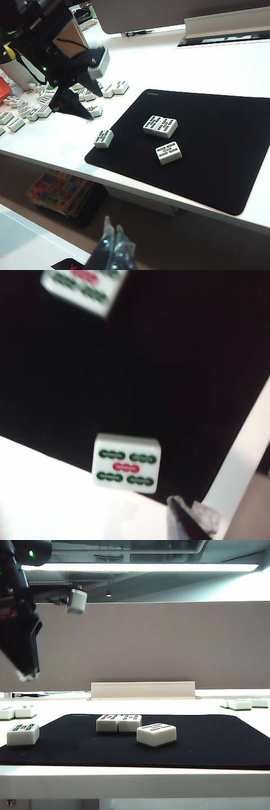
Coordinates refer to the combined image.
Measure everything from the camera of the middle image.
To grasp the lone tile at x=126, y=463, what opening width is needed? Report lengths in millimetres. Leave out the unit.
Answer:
44
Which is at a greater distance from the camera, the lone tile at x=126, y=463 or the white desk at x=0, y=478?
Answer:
white desk
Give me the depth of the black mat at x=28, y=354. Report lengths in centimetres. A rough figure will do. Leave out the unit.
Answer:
19
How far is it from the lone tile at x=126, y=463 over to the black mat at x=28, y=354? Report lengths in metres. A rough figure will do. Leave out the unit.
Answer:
0.11
